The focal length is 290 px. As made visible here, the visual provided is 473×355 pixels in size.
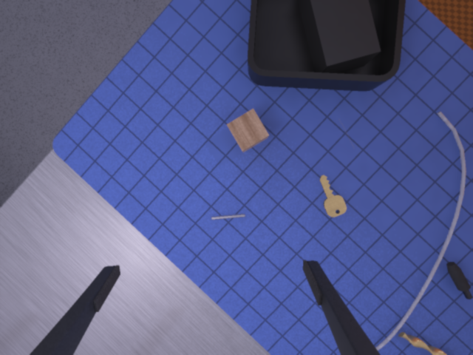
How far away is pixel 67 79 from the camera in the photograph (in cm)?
117.8

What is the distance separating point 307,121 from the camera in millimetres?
271

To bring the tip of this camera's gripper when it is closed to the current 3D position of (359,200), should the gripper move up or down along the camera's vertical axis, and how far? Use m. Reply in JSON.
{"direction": "up", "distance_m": 0.029}

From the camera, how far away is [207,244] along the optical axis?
0.921 ft

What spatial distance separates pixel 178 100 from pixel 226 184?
0.307ft

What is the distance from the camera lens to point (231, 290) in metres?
0.282

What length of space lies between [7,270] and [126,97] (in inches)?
8.48

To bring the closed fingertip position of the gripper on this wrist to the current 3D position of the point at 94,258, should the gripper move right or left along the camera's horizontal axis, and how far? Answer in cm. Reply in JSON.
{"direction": "left", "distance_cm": 12.8}

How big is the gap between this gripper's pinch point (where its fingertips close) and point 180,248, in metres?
0.126

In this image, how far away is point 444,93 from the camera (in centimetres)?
26.3

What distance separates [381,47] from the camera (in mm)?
260

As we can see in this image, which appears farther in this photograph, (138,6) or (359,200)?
(138,6)

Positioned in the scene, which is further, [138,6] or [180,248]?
[138,6]

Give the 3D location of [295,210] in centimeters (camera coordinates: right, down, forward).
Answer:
(5.6, 3.1, 27.5)

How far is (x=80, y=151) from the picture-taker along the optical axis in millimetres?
284

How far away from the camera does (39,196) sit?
291 mm

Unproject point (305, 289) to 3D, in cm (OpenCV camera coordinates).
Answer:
(6.6, 10.8, 27.8)

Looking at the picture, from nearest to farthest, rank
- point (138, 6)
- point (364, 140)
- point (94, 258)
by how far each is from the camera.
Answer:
1. point (364, 140)
2. point (94, 258)
3. point (138, 6)

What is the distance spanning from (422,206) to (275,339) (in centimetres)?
18.8

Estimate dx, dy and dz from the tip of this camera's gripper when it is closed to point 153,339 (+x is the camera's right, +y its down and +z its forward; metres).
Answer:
(-0.070, 0.112, 0.127)

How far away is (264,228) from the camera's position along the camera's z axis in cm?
27.7

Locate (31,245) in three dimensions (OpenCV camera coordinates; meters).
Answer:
(-0.208, 0.069, 0.293)

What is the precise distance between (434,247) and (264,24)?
0.854ft

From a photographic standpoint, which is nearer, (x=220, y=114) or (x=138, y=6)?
(x=220, y=114)

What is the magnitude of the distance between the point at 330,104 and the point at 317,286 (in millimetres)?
182

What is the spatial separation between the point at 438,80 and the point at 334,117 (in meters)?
0.098

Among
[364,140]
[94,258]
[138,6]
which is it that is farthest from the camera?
[138,6]
